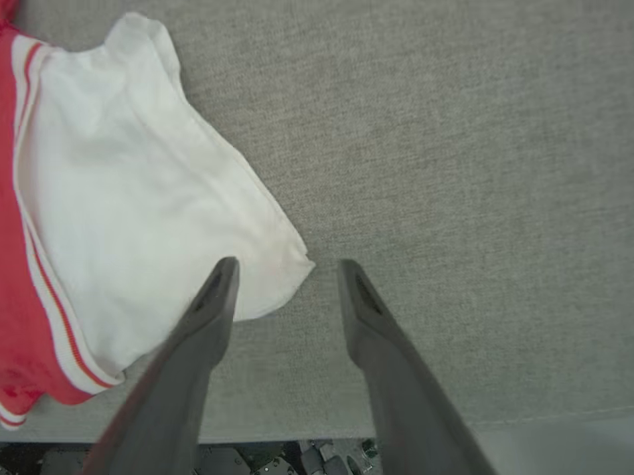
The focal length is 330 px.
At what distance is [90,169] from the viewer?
0.15 metres

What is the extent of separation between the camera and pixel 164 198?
15.3cm

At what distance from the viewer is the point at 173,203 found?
0.501 feet

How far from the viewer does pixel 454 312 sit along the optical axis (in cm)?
14.6

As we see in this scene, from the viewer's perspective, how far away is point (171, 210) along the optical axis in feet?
0.50

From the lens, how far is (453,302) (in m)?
0.15

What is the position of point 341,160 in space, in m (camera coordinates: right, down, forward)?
(0.010, -0.032, 0.140)

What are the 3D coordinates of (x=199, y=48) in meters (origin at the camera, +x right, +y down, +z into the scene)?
(-0.052, -0.084, 0.139)

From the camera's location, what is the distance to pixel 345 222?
144 mm

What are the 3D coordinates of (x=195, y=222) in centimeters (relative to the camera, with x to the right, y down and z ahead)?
(-5.9, -0.7, 15.3)

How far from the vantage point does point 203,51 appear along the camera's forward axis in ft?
0.46

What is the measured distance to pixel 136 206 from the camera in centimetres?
15.3

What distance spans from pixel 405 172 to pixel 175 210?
0.11 metres

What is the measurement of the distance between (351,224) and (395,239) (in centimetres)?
2.0

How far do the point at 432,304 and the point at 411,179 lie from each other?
0.05 metres

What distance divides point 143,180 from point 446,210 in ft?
0.46
